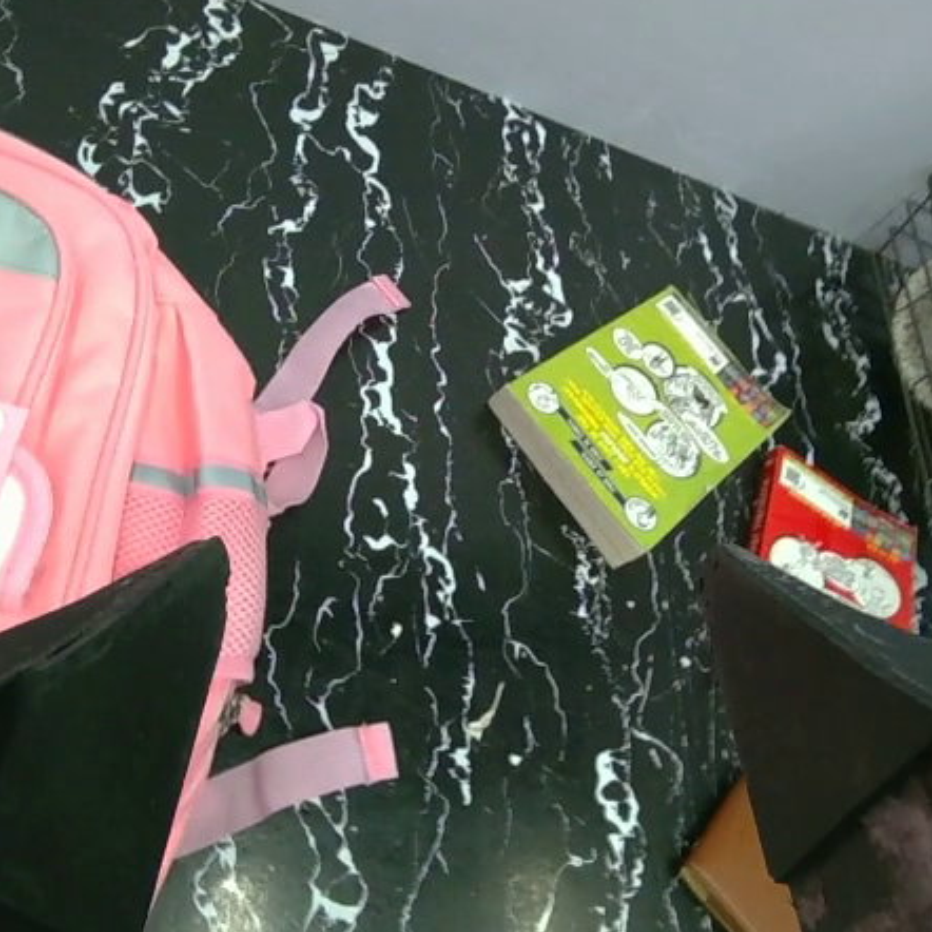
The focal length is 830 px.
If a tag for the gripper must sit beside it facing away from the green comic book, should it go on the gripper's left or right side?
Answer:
Left.
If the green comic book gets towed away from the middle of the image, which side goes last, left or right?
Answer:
Left.
